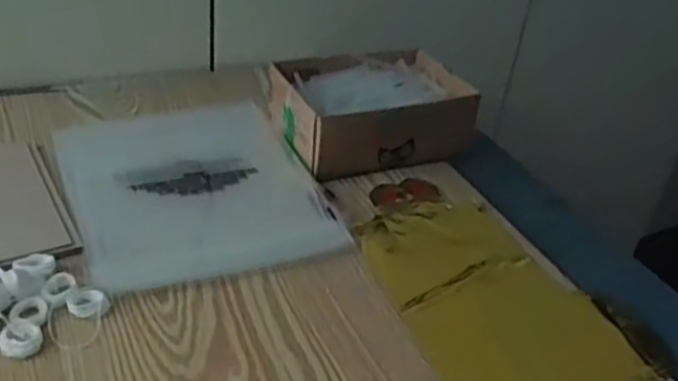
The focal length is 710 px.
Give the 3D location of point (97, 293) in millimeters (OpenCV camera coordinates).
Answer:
(-178, 76, 526)

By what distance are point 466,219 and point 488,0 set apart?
53.5 centimetres

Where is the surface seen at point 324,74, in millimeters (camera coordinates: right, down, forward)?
(-15, -122, 754)

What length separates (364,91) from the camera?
0.726 m

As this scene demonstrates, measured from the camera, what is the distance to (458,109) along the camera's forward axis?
2.423 ft

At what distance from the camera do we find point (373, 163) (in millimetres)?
708

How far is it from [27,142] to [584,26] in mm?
975

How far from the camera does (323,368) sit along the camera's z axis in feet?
1.644

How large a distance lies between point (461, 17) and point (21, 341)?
2.751 feet

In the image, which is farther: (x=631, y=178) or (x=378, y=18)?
(x=631, y=178)

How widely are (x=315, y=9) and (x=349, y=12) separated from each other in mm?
59

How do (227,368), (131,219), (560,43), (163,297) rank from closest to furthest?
1. (227,368)
2. (163,297)
3. (131,219)
4. (560,43)

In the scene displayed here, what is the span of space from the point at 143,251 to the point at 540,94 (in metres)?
1.084

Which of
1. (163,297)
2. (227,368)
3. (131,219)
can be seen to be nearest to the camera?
(227,368)

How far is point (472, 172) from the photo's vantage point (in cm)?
85.4

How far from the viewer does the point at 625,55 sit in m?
1.306

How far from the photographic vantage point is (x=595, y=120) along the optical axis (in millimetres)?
1459

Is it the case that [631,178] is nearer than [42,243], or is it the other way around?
[42,243]

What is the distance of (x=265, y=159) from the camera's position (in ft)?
2.296

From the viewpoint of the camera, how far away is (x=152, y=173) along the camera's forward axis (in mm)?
658

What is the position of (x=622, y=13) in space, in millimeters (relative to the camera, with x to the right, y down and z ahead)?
(479, -300, 1205)

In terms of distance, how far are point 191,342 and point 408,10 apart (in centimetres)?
78.6
